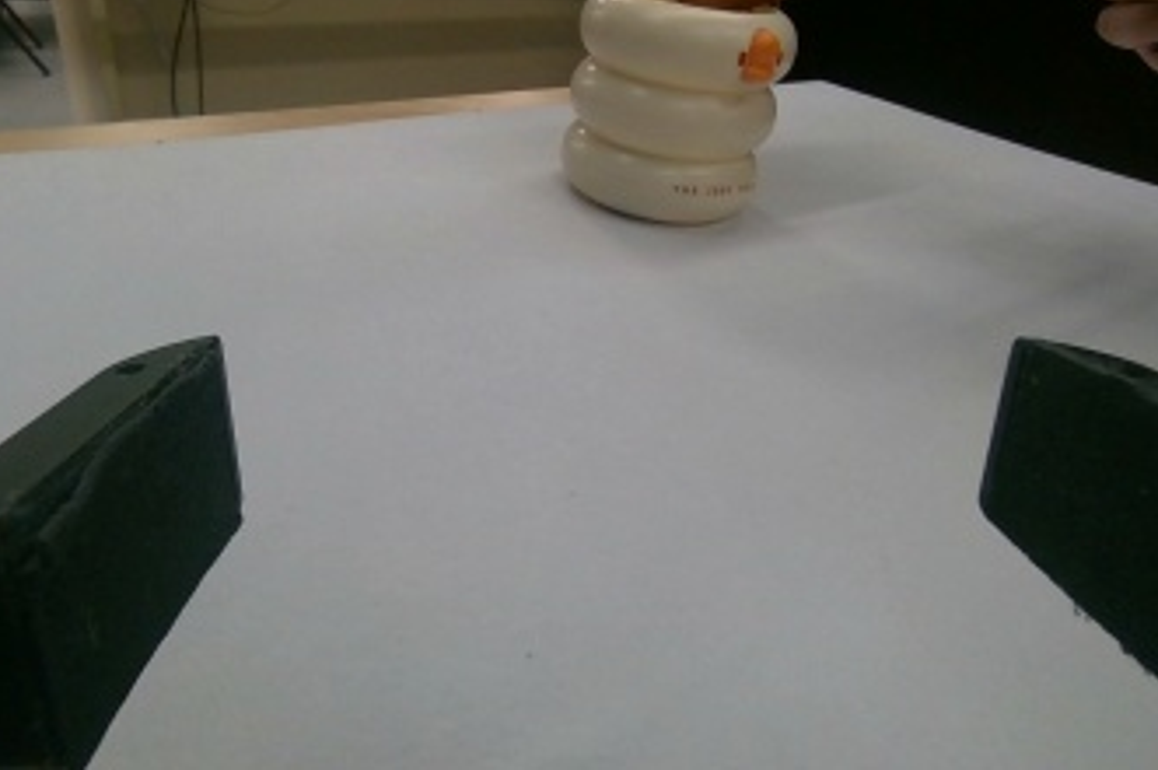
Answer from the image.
How wide should I open the fingers to get around the cream holder, in centimeters?
Answer:
about 9.7 cm
